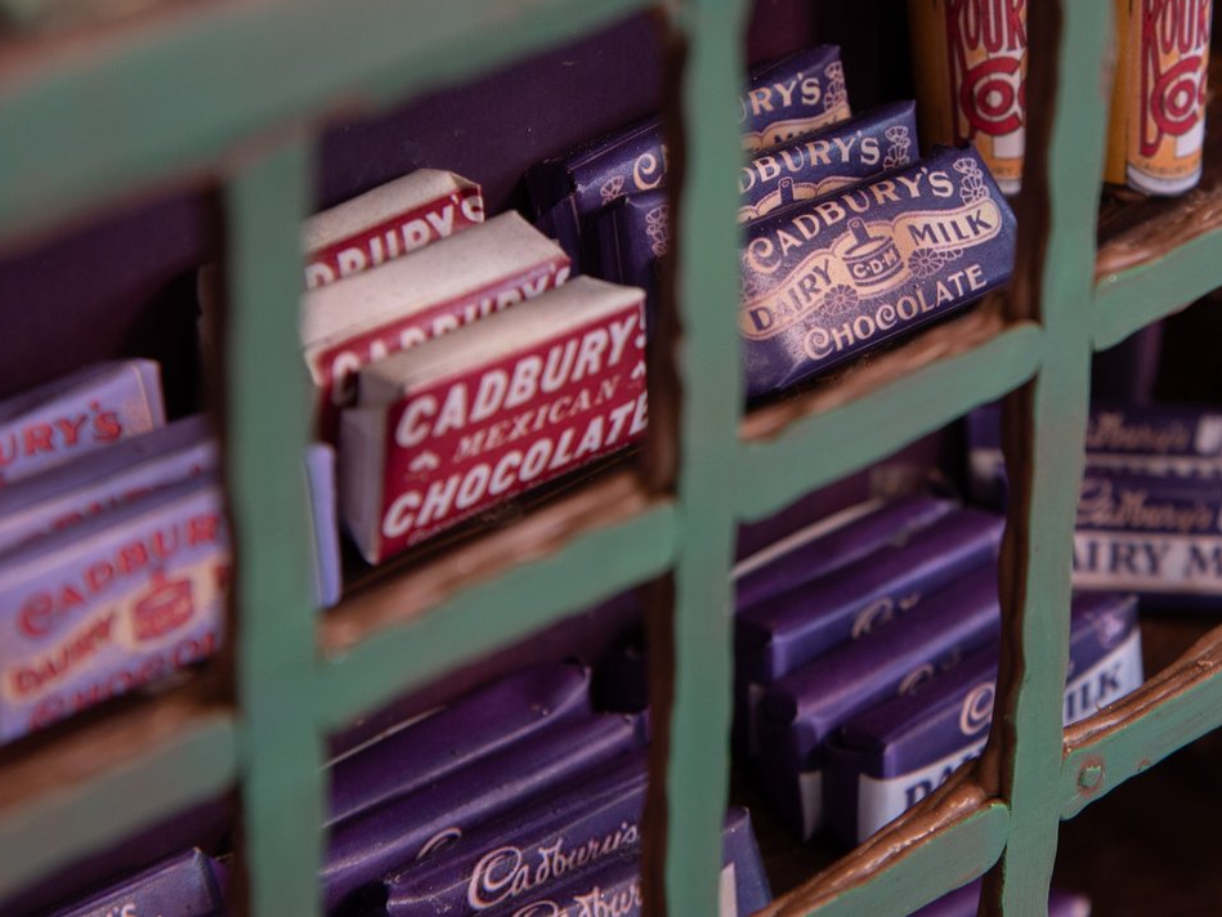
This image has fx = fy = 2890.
### i need the depth for the cylindrical cocoa tin located at x=1160, y=30
A. 14.1cm B. 6.8cm C. 3.3cm
A

### In the actual world, the green vertical shelf post located at x=703, y=432 is how far from the white and red chocolate package located at x=491, y=414?
1.3cm

### What's the z-distance of the white and red chocolate package located at x=491, y=414 from the camera?
A. 2.7cm B. 5.8cm C. 1.2cm D. 12.6cm
D

